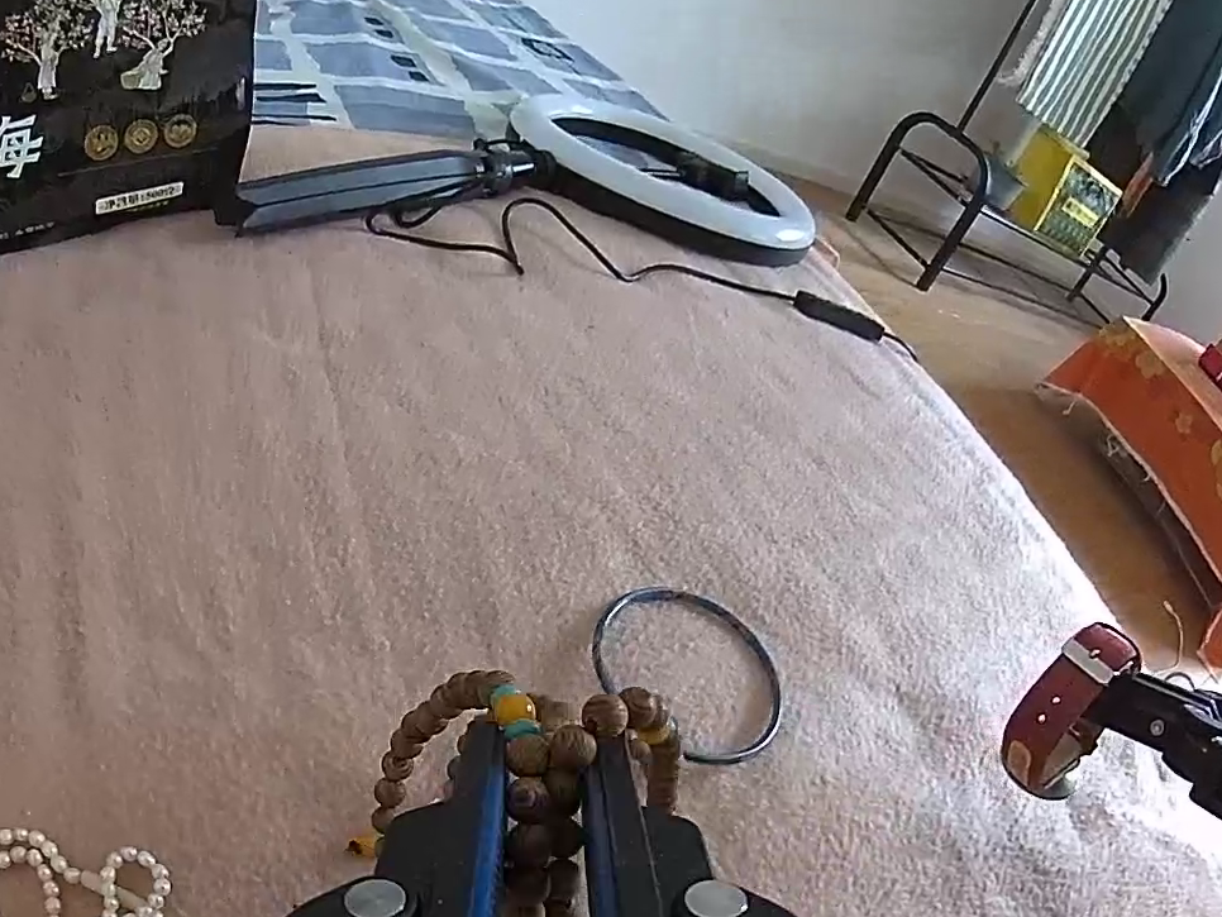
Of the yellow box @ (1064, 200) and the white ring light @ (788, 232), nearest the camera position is the white ring light.
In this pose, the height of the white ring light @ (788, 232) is 0.034 m.
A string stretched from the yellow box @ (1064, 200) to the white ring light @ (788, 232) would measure 1.861 m.
